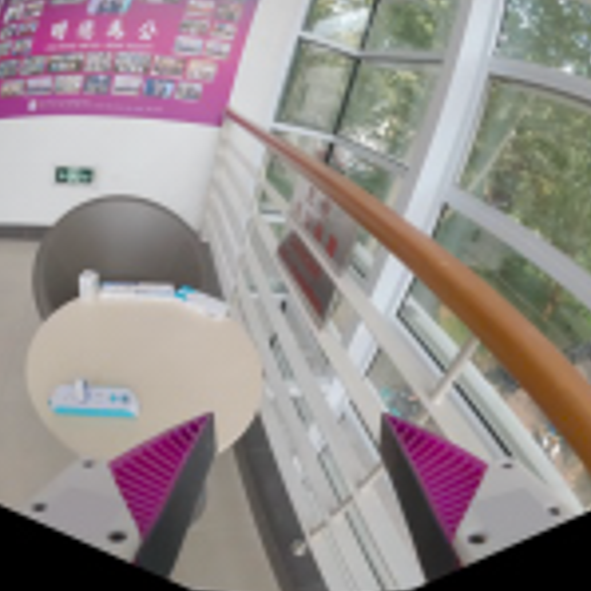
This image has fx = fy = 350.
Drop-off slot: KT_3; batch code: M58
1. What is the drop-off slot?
KT_3
2. So how far away from us is the pink poster board near x=128, y=45 in this picture? Use a full sentence.
The camera is separated from the pink poster board near x=128, y=45 by 1.73 metres.
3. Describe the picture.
A gripper points toward a small pale table with a few white and blue items, next to a grey chair, a railing with a brown handrail, and large windows.
4. Quick one: the wooden handrail near x=454, y=303 or the spot at pixel x=525, y=132, which is farther out from the camera? Use a full sentence.
Measured from the camera, the farther of the spot at pixel x=525, y=132 and the wooden handrail near x=454, y=303 is the spot at pixel x=525, y=132.
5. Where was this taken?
Indoors, beside a railing and large windows
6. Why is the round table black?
The round table isn't black; its top is a pale cream colour.
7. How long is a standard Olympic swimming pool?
A standard Olympic swimming pool is 50 metres long.
8. how far is the white rounded counter near x=144, y=343 from the wooden handrail near x=454, y=303 in real life
Use a full sentence.
The distance separating the wooden handrail near x=454, y=303 and the white rounded counter near x=144, y=343 is roughly 0.70 metres.
9. From the camera, how far is the white rounded counter near x=144, y=343? Use a full sentence.
From where the picture was taken, the white rounded counter near x=144, y=343 is about 0.80 metres away.
